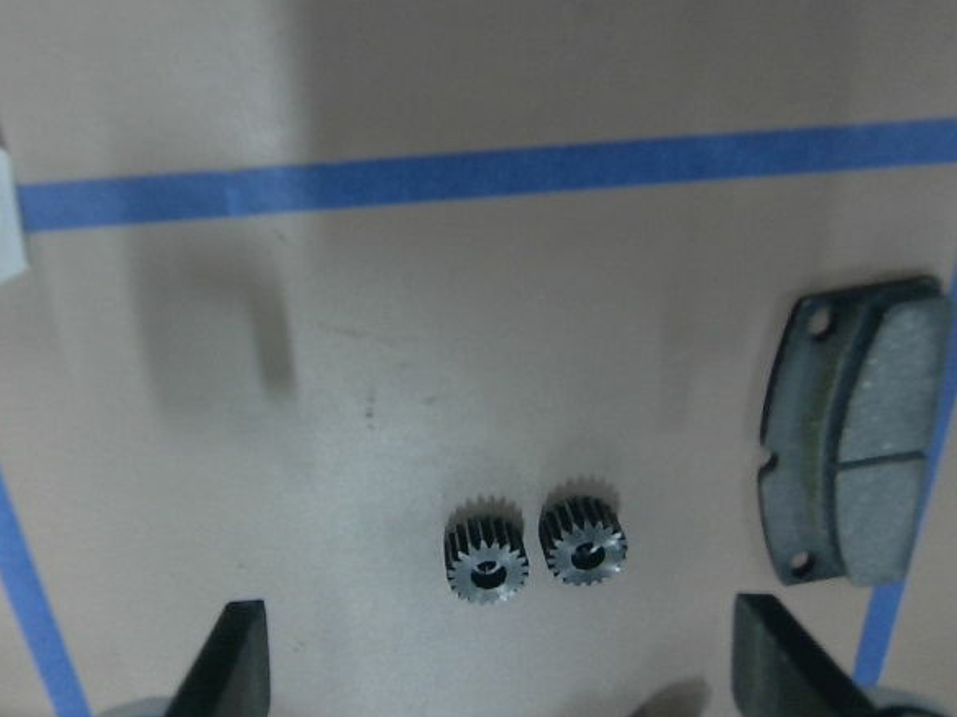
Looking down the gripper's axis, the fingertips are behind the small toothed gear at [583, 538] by 3.6 centimeters.
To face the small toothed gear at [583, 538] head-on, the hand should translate 2.5 centimeters to the right and 0.2 centimeters up.
